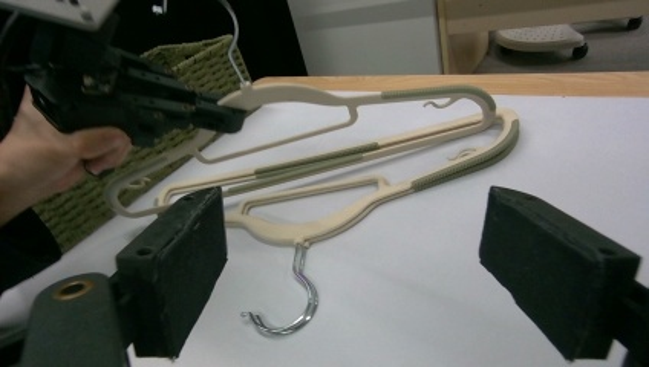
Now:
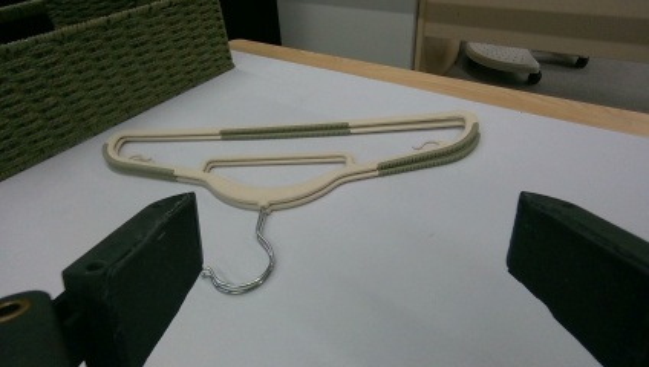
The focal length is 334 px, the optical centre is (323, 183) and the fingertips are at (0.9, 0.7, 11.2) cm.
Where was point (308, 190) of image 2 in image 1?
[342, 219]
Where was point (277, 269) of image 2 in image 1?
[319, 307]
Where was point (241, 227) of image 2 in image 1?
[279, 267]
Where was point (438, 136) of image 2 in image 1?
[474, 142]
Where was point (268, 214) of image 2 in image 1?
[307, 248]
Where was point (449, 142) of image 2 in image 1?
[487, 147]
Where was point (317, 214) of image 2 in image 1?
[354, 243]
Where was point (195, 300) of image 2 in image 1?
[240, 347]
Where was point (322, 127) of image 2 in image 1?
[351, 151]
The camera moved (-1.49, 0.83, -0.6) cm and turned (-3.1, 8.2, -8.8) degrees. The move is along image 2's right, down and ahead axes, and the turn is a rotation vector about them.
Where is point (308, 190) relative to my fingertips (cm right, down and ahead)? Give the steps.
Match in image 1: (342, 219)
Lens distortion: small
Without the rotation = (342, 219) rotated by (3.1, -8.2, 8.8) degrees = (290, 200)
Shift in x = 290 - 308 = -18 px
Pixels from centre = 290 - 323 = -33 px
Depth = (focal length * move right - pixels from centre * move ahead) / shift = (334 * (-1.49) - (-33) * (-0.6)) / (-18) = (-497.66 - 19.8) / (-18) = -517.46 / (-18) = 28.7 cm
Right of the camera = (x - centre x) * depth / focal length = (308 - 323) * 28.7 / 334 = -1.3 cm
Down from the camera = (y - centre y) * depth / focal length = (190 - 183) * 28.7 / 334 = 0.6 cm
Offset = (right, down, depth) - fingertips = (-1.3, 0.6, 28.7) - (0.9, 0.7, 11.2) = (-2.2, -0.1, 17.5) cm
Between the fingers? no
